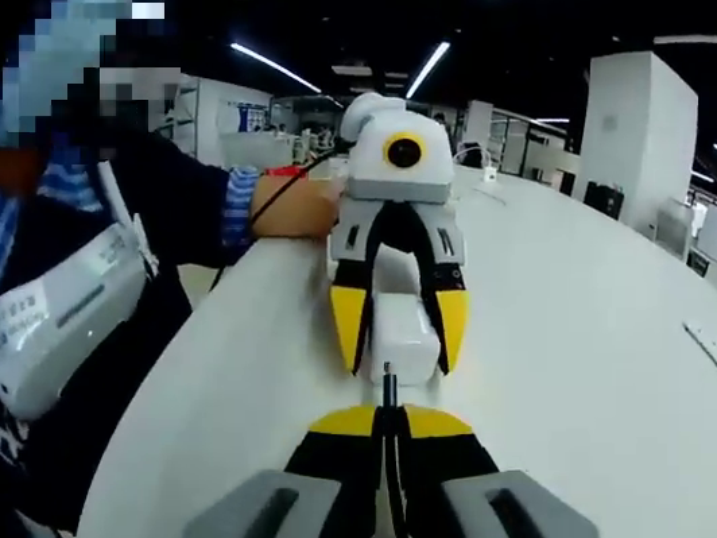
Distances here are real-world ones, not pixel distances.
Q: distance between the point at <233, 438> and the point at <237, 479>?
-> 23 mm.
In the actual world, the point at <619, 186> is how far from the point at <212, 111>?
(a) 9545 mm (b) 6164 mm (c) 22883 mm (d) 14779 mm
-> b
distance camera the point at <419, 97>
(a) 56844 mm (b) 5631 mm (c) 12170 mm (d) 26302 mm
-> b
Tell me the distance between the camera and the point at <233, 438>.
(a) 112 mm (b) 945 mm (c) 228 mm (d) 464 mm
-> a
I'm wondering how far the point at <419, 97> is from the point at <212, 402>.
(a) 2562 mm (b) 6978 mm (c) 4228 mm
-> b
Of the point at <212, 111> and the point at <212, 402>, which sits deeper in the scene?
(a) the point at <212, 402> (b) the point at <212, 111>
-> b
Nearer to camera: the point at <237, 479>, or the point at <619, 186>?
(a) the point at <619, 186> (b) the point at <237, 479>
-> b
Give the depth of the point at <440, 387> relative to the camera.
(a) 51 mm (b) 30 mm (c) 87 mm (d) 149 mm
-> d
